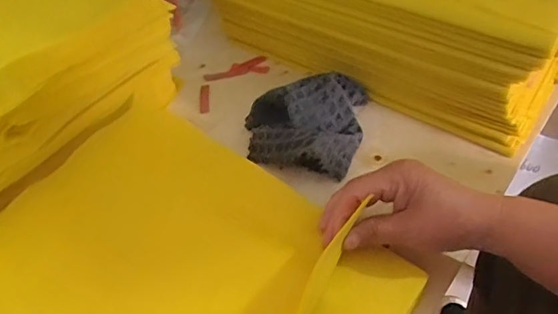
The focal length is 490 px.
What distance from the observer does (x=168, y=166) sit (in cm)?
44.6

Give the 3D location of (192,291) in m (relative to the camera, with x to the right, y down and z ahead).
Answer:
(-0.065, 0.101, 0.370)

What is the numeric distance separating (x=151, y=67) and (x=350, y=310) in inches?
12.85

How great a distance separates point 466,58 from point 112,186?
328mm

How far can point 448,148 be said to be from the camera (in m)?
0.50

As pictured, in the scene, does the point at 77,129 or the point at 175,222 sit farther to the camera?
the point at 77,129

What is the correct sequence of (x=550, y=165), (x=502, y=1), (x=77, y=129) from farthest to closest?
1. (x=550, y=165)
2. (x=77, y=129)
3. (x=502, y=1)

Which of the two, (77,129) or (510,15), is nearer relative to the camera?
(510,15)

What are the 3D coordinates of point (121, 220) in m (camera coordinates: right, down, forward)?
(-0.131, 0.053, 0.408)

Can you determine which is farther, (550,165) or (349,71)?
(550,165)

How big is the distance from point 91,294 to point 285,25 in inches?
13.28

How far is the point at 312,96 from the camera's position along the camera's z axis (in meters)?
0.50

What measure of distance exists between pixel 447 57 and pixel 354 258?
0.20 meters

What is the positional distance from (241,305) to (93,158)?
0.676 ft

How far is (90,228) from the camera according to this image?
403 millimetres

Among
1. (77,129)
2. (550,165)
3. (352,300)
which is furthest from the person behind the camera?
(550,165)

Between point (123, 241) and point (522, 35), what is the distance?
0.36 metres

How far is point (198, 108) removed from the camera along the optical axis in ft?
1.84

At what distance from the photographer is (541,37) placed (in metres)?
0.39

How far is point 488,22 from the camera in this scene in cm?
39.8

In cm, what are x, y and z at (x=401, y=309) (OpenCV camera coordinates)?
(8.9, 11.1, 35.6)

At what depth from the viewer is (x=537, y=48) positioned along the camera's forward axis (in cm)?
38.8

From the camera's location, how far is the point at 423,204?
35.6 cm
